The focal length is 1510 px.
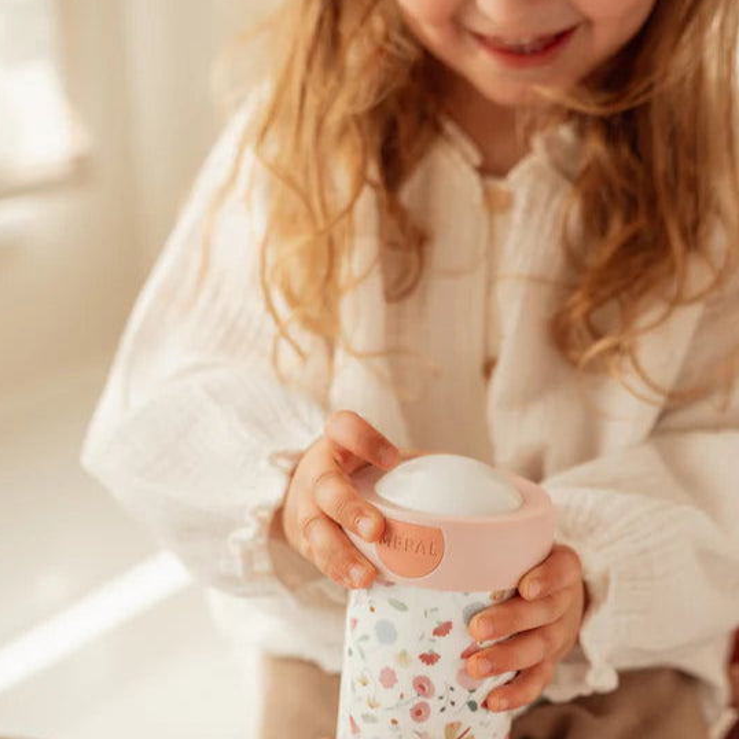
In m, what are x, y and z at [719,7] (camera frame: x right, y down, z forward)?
(0.21, -0.22, 0.92)

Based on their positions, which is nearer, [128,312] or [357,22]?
[357,22]

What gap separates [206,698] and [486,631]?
0.46 m

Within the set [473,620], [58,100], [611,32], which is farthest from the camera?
[58,100]

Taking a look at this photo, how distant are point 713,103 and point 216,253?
345mm

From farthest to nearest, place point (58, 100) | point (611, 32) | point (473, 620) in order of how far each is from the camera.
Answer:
1. point (58, 100)
2. point (611, 32)
3. point (473, 620)

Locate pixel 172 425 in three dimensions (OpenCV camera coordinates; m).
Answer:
(-0.12, 0.04, 0.96)

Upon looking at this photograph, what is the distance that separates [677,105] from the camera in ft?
3.20

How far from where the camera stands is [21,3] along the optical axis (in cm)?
159

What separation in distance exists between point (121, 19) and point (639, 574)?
43.6 inches

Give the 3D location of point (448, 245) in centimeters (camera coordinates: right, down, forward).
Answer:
(5, -8, 101)

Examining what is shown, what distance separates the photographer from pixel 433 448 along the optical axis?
1.04 meters

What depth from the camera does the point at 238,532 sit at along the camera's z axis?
2.89 feet

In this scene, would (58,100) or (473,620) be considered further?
(58,100)

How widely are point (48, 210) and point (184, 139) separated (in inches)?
8.4

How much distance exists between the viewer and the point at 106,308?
1816 mm

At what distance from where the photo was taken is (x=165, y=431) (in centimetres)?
96

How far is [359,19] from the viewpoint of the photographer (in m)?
0.98

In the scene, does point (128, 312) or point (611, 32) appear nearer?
point (611, 32)

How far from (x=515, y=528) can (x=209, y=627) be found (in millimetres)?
581

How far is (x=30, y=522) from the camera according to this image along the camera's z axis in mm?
1425

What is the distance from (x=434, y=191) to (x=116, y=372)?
25 cm

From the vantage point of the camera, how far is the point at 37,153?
1647 millimetres
